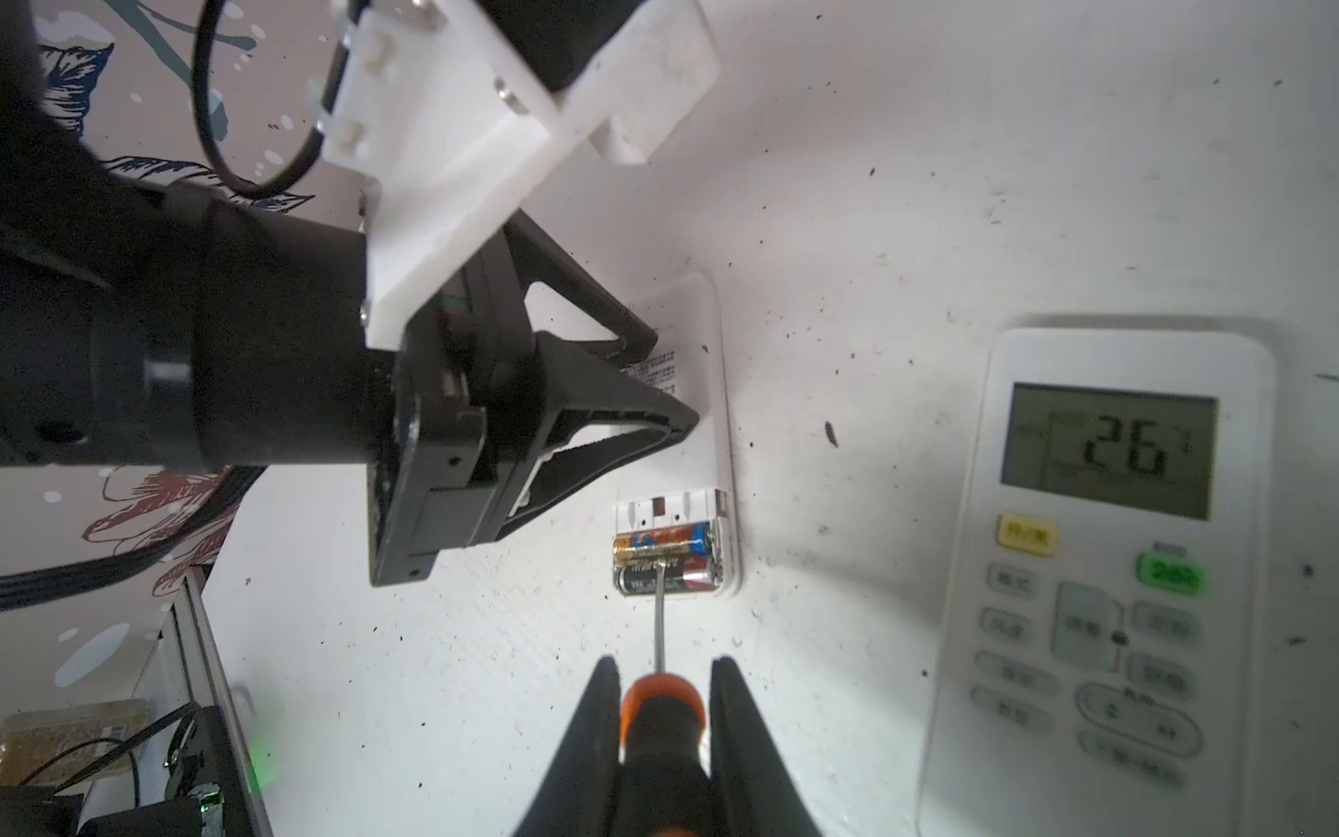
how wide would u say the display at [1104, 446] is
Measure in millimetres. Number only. 26
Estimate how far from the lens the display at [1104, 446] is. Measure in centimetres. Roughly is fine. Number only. 12
